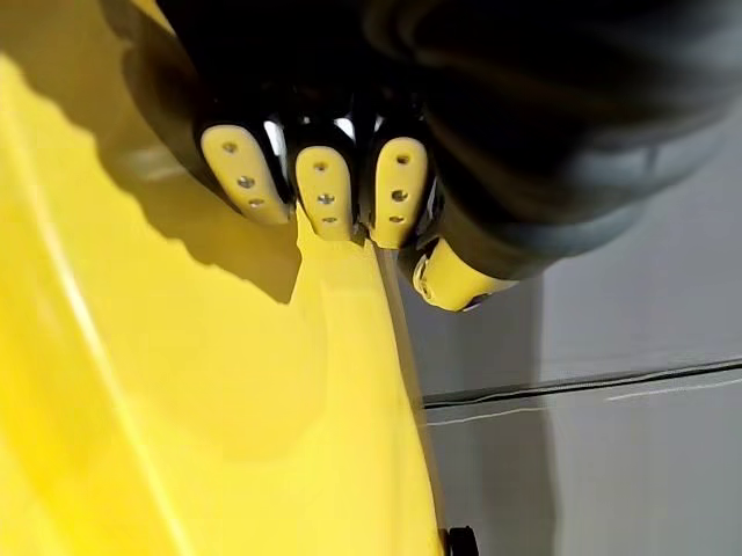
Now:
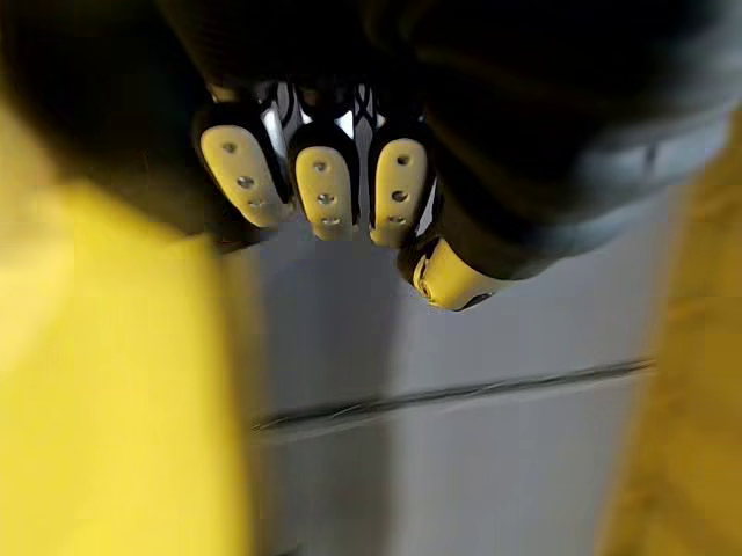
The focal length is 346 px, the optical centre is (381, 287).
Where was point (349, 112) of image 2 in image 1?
on the gripper
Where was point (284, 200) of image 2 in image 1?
on the gripper
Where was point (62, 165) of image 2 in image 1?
hidden
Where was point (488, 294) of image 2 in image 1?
on the gripper
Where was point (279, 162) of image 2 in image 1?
on the gripper
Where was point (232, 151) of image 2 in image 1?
on the gripper
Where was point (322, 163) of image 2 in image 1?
on the gripper
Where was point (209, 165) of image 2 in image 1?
on the gripper
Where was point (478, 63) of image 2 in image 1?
on the gripper
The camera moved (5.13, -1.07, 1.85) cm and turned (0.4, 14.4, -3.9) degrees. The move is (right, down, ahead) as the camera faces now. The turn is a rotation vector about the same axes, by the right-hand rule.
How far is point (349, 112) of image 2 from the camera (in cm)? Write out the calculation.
Match in image 1: it moves with the camera, so can't triangulate
Depth ≈ 8.7 cm
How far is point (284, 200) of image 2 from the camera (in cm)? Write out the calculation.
Match in image 1: it moves with the camera, so can't triangulate
Depth ≈ 9.7 cm
